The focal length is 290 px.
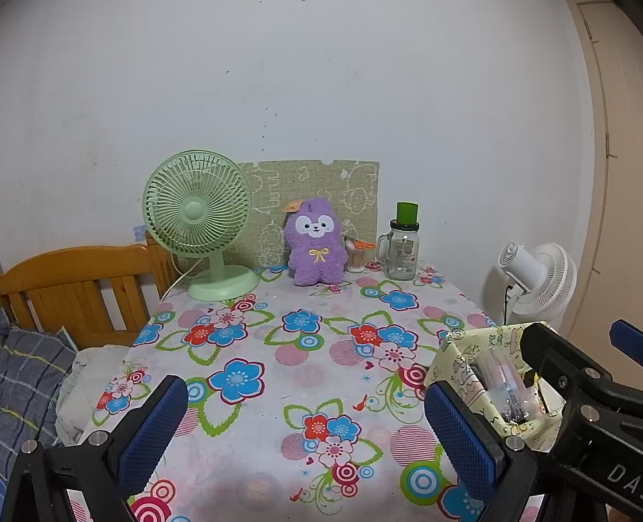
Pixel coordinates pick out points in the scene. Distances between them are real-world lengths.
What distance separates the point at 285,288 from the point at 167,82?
0.630m

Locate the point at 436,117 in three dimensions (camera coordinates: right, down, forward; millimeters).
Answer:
(329, -415, 695)

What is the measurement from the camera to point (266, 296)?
0.608 metres

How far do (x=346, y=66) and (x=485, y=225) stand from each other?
25.08 inches

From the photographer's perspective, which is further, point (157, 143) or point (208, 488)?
point (157, 143)

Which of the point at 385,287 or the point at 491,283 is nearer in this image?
the point at 385,287

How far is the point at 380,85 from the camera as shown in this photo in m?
0.649

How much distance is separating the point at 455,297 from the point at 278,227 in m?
0.476

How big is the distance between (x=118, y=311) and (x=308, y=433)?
76.9 centimetres

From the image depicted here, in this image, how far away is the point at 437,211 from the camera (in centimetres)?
79.2

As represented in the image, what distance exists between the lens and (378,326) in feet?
1.635

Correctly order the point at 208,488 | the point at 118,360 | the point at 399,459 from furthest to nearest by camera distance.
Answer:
the point at 118,360 → the point at 399,459 → the point at 208,488

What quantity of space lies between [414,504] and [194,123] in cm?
83.5

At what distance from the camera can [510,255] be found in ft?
2.397

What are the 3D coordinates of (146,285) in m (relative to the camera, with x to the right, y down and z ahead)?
(-0.512, 0.059, 0.723)

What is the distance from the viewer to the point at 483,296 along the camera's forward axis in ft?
3.022

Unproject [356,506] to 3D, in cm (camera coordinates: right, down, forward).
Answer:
(3.8, 22.9, 19.5)

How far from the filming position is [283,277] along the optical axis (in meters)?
0.698

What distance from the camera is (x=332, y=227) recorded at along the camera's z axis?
0.676 metres

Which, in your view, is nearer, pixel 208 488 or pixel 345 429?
pixel 208 488

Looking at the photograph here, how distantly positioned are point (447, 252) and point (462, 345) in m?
0.594

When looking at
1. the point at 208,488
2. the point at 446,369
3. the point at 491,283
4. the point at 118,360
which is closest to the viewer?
the point at 208,488

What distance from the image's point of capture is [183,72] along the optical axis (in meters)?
0.559
